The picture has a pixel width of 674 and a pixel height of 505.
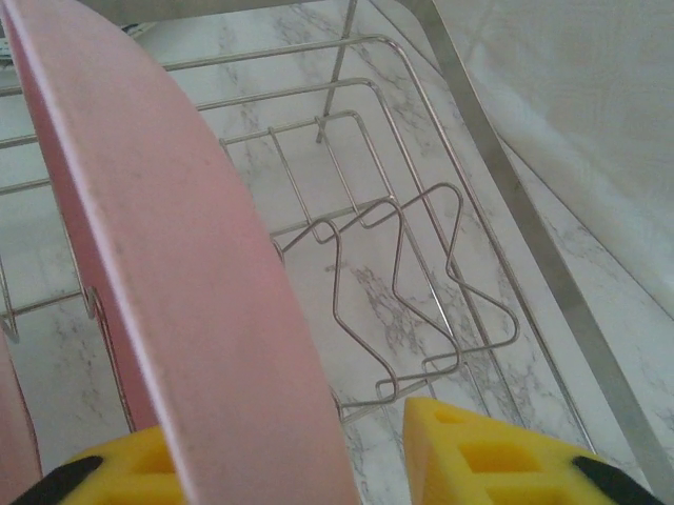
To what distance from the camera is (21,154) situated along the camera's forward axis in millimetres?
233

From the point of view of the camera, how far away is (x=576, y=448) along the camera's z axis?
0.07 metres

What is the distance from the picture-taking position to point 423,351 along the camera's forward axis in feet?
0.87

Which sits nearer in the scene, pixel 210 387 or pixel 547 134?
pixel 210 387

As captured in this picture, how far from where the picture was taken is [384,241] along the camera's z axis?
278 millimetres

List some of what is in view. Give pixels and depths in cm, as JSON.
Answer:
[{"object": "pink plate", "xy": [158, 242], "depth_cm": 4.8}]

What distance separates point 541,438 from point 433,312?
20.7 cm

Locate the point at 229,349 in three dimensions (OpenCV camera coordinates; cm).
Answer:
(-1.3, 1.1, 5.0)

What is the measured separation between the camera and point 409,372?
0.26 meters

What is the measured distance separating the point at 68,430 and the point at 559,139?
351 millimetres

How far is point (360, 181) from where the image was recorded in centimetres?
28.5

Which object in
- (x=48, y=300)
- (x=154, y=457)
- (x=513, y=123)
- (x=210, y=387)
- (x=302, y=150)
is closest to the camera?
(x=210, y=387)

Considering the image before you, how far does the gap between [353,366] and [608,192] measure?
0.723ft

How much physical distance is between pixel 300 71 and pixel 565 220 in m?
0.23

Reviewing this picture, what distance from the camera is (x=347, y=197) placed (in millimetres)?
279

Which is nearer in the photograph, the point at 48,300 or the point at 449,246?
the point at 48,300

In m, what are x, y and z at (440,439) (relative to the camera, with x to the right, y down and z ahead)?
(0.018, 0.031, 0.069)

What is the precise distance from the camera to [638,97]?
24.0 centimetres
